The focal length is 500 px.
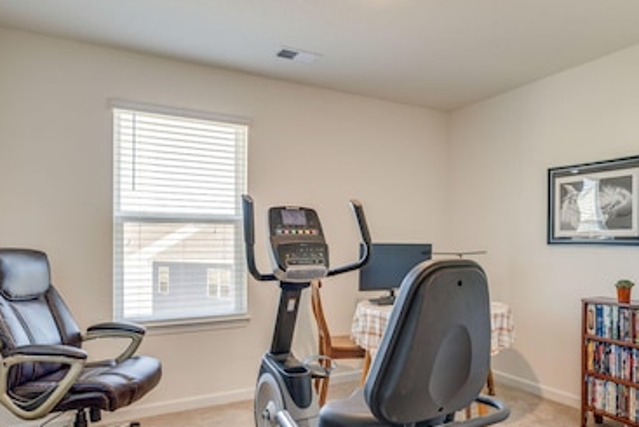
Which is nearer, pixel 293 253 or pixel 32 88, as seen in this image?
pixel 293 253

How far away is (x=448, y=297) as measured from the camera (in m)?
1.23

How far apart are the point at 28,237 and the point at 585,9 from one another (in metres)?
3.43

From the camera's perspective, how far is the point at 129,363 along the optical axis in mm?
2795

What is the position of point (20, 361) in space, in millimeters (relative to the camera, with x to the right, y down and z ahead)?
(-1322, 667, 2295)

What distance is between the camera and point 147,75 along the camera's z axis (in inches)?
138

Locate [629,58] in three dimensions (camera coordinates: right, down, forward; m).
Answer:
(1.99, -0.99, 3.09)

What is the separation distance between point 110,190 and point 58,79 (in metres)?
0.72

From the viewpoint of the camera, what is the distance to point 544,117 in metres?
3.68

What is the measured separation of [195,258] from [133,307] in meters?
0.52

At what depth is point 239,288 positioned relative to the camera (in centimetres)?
370

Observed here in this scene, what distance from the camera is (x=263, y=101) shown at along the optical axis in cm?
385

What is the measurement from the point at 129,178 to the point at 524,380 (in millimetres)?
3263

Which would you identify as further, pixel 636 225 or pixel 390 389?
pixel 636 225

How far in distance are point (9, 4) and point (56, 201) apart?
108 cm

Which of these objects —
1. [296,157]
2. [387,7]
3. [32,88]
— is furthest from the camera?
[296,157]

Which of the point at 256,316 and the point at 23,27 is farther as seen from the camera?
the point at 256,316

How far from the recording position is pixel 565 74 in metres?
3.53

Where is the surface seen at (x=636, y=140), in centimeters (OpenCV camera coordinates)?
(202, -46, 302)

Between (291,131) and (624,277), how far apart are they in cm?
259

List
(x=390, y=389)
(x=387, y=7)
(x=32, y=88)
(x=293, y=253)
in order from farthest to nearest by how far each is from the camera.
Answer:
(x=32, y=88)
(x=387, y=7)
(x=293, y=253)
(x=390, y=389)

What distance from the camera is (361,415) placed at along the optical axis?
1403mm

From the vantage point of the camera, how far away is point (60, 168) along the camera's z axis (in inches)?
128
